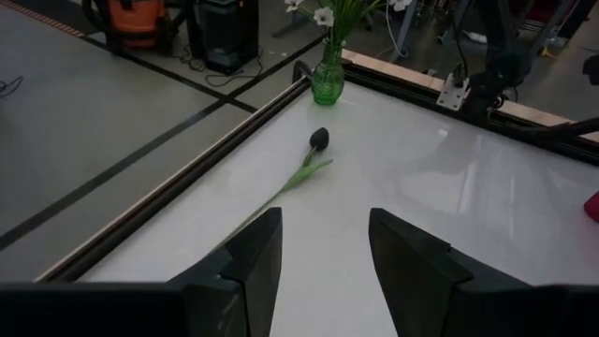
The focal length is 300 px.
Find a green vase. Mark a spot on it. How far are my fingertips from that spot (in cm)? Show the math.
Where the fingertips would meet: at (329, 224), depth: about 11.0 cm
Green vase: at (328, 80), depth: about 64.1 cm
Ahead = object depth - fingertip depth = 64.1 - 11.0 = 53.1 cm
Right of the fingertips: about 4.6 cm
Down from the fingertips: about -21.2 cm
Total distance = sqrt(ahead^2 + right^2 + down^2) = sqrt(53.1^2 + 4.6^2 + (-21.2)^2) = 57.4 cm
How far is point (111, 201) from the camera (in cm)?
146.8
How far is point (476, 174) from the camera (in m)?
0.559
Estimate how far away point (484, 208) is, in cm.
50.0
